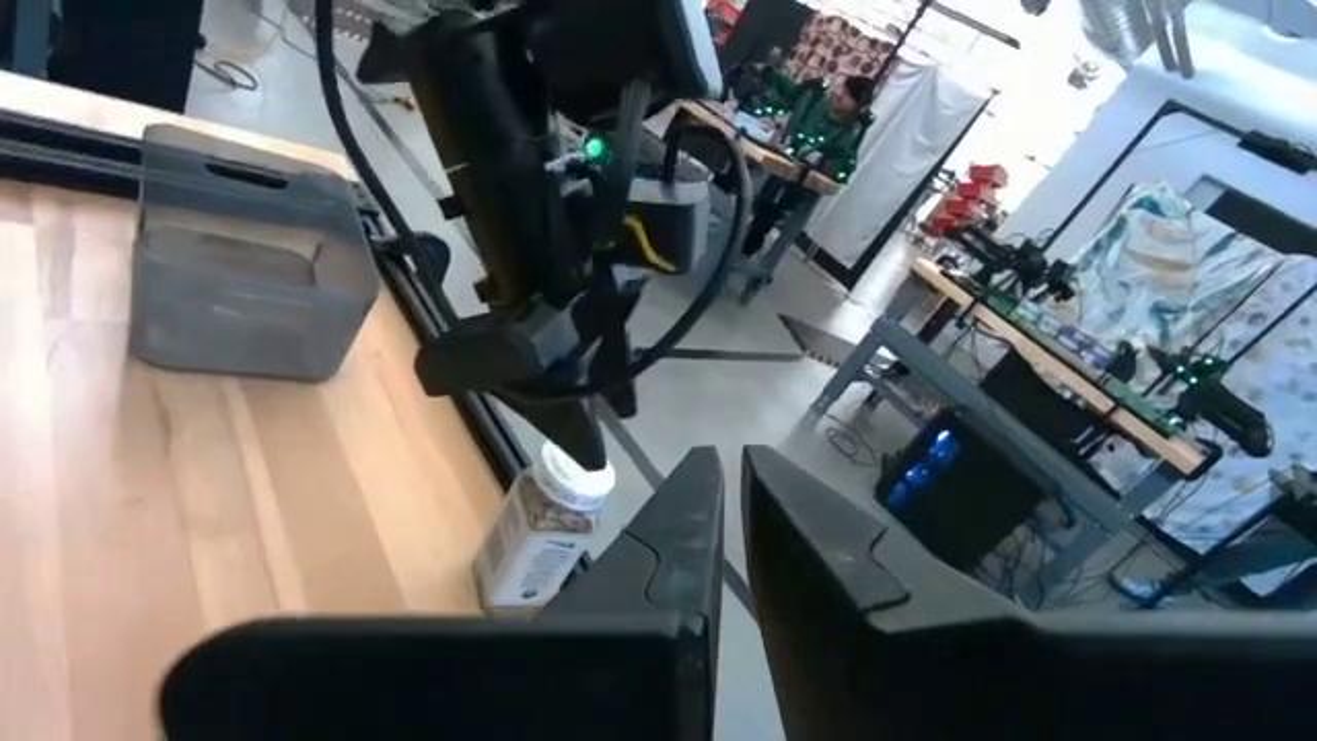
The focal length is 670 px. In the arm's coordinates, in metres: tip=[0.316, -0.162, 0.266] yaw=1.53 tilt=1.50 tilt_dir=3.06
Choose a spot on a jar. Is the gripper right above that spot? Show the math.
Jar: at (548, 523)
Where the gripper would land: below the image
Gap right in the image ~ 0.018 m
Gap up in the image ~ 0.204 m
Image right, in the arm's axes = (cos(yaw), sin(yaw)) = (cos(1.53), sin(1.53)) = (0.041, 0.999)
Image up, in the arm's axes = (-sin(yaw), cos(yaw)) = (-0.999, 0.041)
Move = gap right * image right + gap up * image up = 0.018 * (0.041, 0.999) + 0.204 * (-0.999, 0.041) = (-0.203, 0.026) m
Target = tip + move = (0.316, -0.162) + (-0.203, 0.026) = (0.113, -0.136) m
Length of the move = sqrt((-0.203)**2 + 0.026**2) = 0.205 m
Lined up (within 0.02 m)? 0.205 >= 0.02, so no
